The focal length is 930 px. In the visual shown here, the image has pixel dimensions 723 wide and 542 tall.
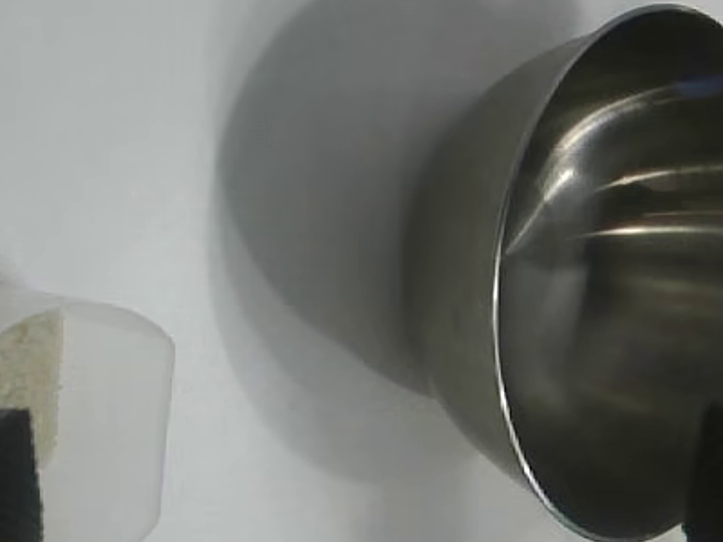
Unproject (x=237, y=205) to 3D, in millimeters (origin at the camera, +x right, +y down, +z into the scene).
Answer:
(-47, -25, 353)

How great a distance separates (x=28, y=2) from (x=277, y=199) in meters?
0.113

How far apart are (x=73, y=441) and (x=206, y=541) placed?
112 millimetres

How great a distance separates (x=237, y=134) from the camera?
0.349 meters

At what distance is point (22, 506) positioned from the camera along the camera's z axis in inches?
4.71

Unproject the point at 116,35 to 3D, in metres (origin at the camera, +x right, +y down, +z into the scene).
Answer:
(-0.084, -0.081, 0.320)

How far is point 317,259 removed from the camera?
0.380m

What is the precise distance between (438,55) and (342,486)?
190 mm

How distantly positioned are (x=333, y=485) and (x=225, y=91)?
0.169m

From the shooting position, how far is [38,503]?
12.6 centimetres

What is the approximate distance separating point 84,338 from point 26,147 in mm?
81

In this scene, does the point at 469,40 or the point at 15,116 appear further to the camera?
the point at 469,40

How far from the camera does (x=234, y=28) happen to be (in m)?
0.349

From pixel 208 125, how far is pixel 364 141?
0.072 m

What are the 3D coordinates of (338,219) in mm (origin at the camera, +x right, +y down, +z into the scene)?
(-9, -21, 386)

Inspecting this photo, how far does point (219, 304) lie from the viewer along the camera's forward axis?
13.89 inches

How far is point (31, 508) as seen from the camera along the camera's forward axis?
123 millimetres

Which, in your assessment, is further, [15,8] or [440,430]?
[440,430]

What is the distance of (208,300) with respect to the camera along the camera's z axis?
0.350m

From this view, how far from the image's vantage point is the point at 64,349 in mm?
257
